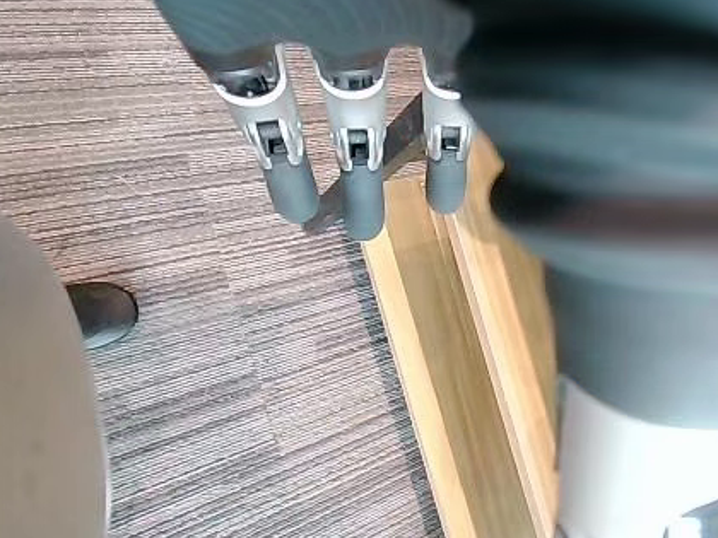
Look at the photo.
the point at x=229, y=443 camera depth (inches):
21.2
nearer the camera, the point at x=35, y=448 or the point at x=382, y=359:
point at x=35, y=448
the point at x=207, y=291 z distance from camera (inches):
21.7
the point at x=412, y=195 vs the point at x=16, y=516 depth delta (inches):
16.1
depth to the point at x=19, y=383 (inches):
6.0
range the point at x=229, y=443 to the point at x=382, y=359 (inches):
7.6
